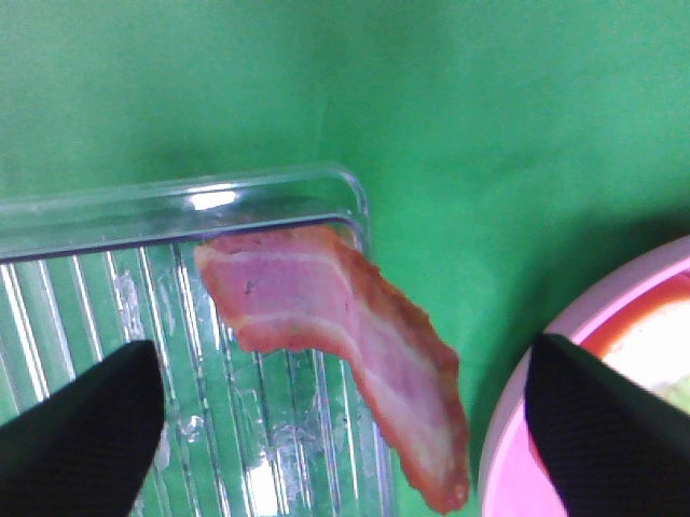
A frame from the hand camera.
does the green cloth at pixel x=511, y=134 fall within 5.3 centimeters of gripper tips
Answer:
No.
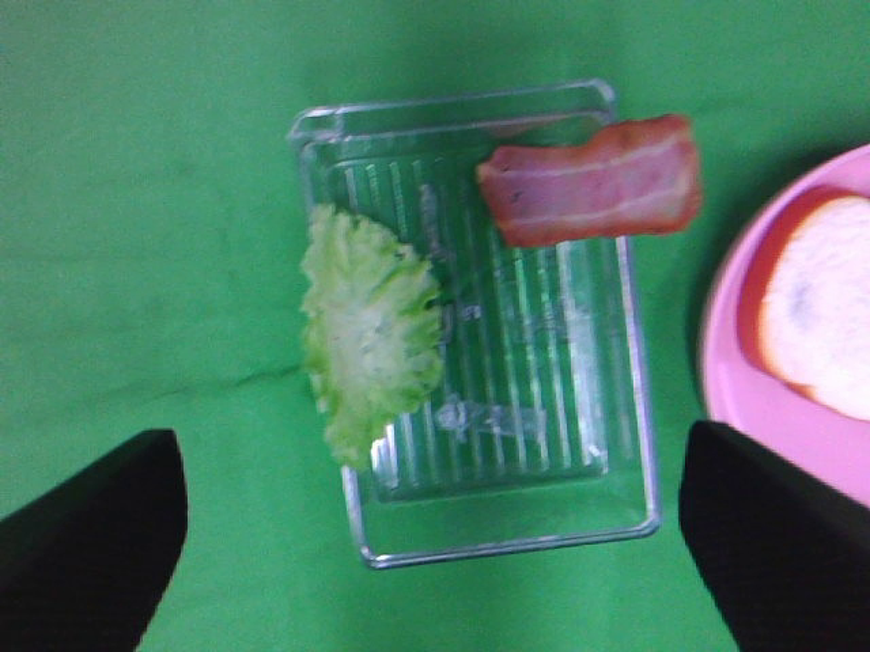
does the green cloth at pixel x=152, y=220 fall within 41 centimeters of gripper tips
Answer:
Yes.
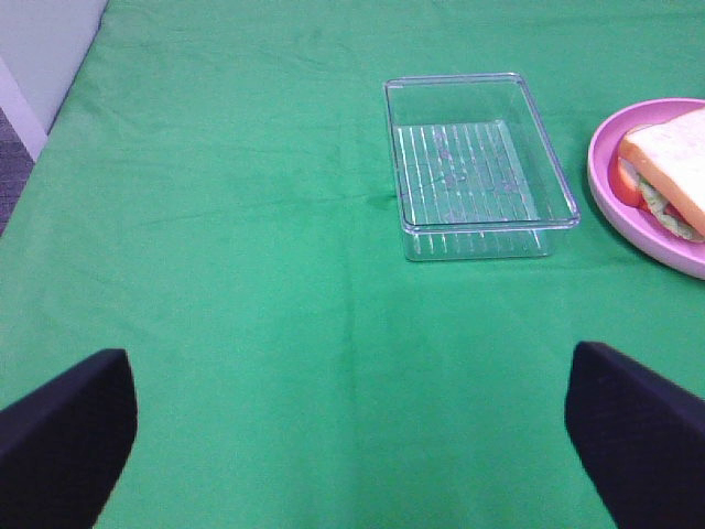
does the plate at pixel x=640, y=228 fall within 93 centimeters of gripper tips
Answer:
Yes.
